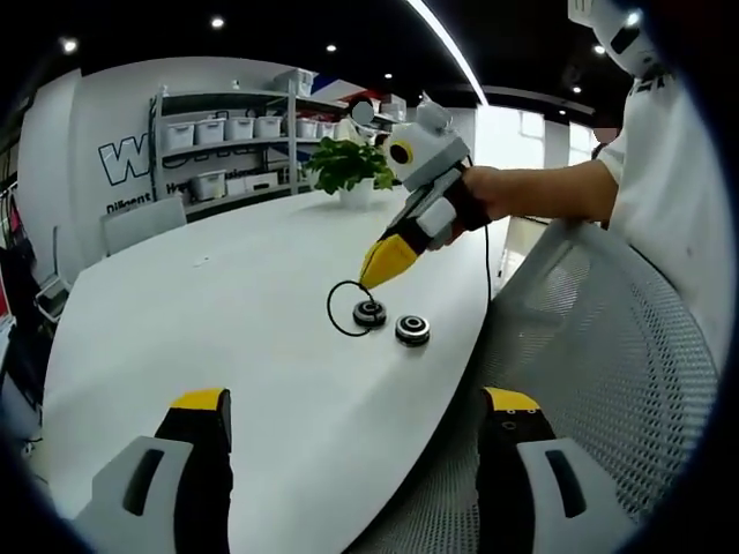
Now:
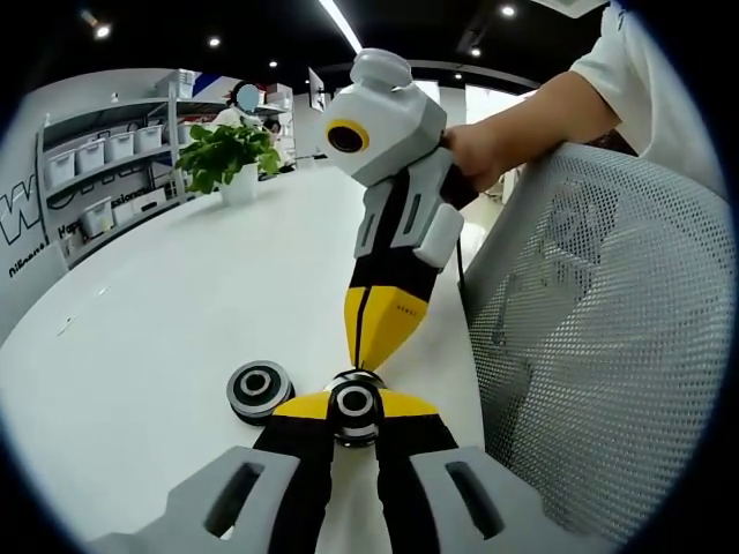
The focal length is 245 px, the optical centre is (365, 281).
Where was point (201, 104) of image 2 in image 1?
[319, 104]
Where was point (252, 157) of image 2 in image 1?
[371, 173]
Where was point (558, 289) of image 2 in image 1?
[532, 301]
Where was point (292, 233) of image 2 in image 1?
hidden
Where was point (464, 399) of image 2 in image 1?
[465, 344]
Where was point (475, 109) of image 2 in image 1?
[578, 148]
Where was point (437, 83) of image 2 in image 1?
[543, 116]
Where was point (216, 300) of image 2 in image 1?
[344, 271]
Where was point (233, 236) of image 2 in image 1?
[353, 233]
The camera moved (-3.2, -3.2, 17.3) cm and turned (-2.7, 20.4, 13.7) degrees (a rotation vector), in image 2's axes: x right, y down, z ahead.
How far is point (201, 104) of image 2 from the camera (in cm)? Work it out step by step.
Same point in image 1: (319, 104)
Lens distortion: too large to triangulate
Estimated depth ≈ 176.5 cm
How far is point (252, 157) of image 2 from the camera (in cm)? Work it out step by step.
Same point in image 1: (371, 173)
Lens distortion: too large to triangulate
Estimated depth ≈ 63.8 cm
